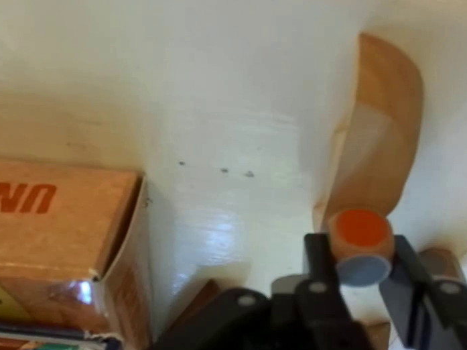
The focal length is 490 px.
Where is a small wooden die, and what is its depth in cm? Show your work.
Position in the image: (362, 228)
Endpoints: (353, 208), (373, 284)
Size in pixels = sqrt((373 - 353)^2 + (284 - 208)^2) = 79 px
Physical size ≈ 2.5 cm
Depth = focal length * physical size / size in pixels = 490 * 2.5 / 79 = 15.5 cm
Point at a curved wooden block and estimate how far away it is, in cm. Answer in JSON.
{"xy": [384, 127], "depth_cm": 13.9}
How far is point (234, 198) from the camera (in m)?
0.191
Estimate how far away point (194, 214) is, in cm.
19.7
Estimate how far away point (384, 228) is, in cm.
15.2
